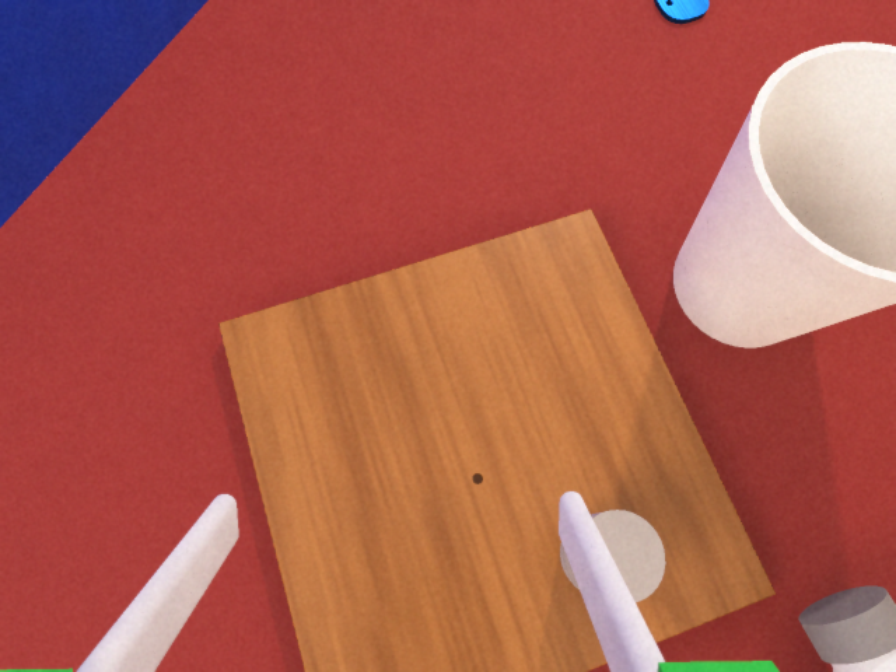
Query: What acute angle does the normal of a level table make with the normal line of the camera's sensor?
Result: 19 degrees
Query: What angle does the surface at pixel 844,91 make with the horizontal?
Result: 82 degrees
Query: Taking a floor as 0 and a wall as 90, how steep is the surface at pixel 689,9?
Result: 1 degree
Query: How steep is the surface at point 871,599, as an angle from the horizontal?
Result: 89 degrees
